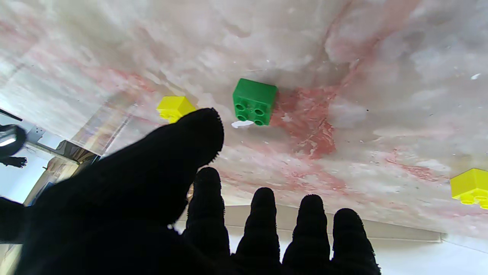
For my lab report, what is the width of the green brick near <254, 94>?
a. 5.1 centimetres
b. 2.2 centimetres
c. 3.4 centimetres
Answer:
c. 3.4 centimetres
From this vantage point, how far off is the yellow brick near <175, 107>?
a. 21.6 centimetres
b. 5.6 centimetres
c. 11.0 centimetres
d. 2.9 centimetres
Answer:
a. 21.6 centimetres
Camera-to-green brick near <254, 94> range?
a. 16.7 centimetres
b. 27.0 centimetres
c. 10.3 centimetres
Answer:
a. 16.7 centimetres
